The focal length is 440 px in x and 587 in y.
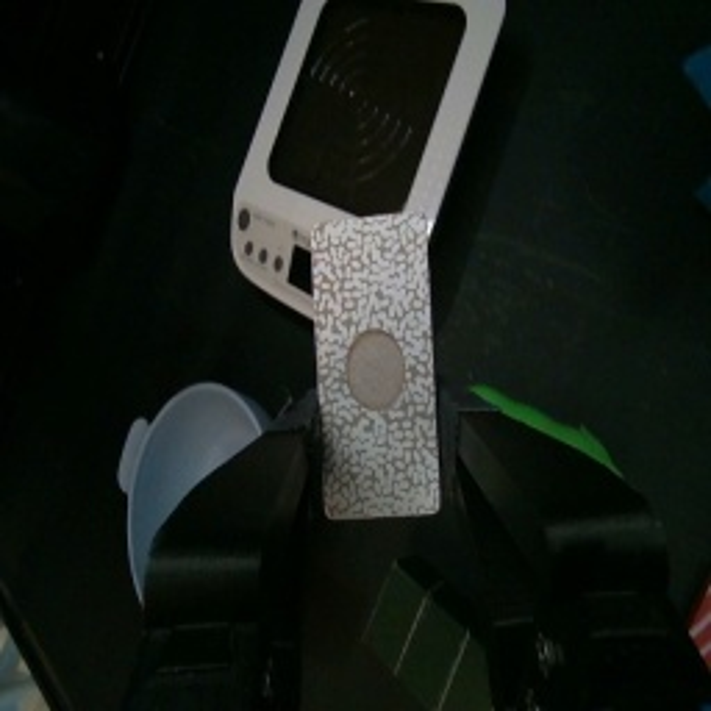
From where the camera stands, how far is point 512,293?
27.1 centimetres

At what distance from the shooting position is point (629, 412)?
0.234 metres

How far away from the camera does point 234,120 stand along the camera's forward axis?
0.395m

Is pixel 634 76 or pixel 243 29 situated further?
pixel 243 29

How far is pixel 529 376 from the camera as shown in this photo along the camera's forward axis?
0.259m

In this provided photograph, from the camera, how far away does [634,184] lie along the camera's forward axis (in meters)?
0.247

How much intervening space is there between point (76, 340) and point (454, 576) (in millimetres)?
435

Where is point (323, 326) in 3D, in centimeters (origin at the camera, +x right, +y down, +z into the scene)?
(-0.9, -0.7, 12.9)

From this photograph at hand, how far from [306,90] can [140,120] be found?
0.252 metres

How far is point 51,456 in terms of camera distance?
462 millimetres

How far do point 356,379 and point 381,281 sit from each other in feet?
0.074

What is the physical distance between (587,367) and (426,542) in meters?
0.125

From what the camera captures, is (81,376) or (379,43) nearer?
(379,43)

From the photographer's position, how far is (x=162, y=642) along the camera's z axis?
69 millimetres

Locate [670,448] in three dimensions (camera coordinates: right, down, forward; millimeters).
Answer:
(162, 35, 221)

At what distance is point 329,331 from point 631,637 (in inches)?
3.49

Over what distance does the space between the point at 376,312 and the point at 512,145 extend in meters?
0.208

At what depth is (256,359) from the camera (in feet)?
1.132

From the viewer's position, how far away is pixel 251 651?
0.223 ft

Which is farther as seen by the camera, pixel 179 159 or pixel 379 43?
pixel 179 159

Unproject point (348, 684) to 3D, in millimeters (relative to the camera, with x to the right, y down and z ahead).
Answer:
(-4, 162, 285)
